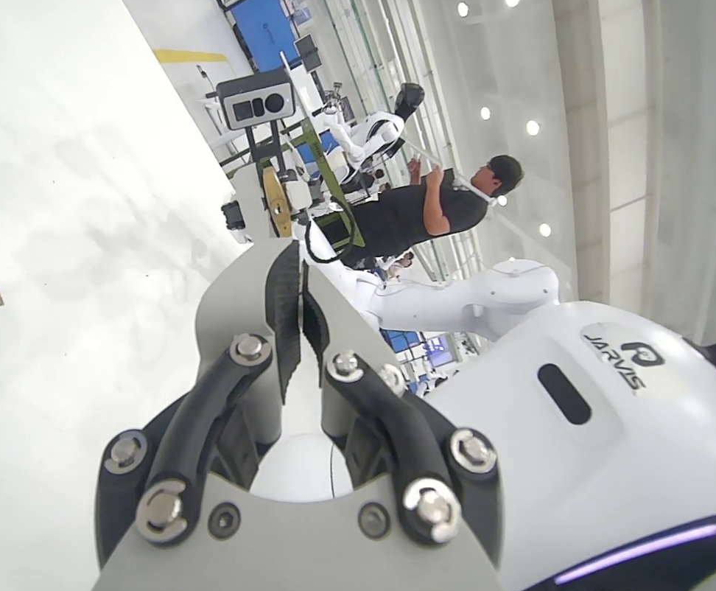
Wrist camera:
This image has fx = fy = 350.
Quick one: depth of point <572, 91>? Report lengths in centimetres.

399.7 centimetres

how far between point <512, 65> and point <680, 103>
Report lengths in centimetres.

201.7 centimetres

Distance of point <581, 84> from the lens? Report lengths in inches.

151.1 inches

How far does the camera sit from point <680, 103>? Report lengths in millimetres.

3124 millimetres

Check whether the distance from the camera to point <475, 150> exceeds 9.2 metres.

No

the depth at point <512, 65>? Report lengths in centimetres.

445.2 centimetres

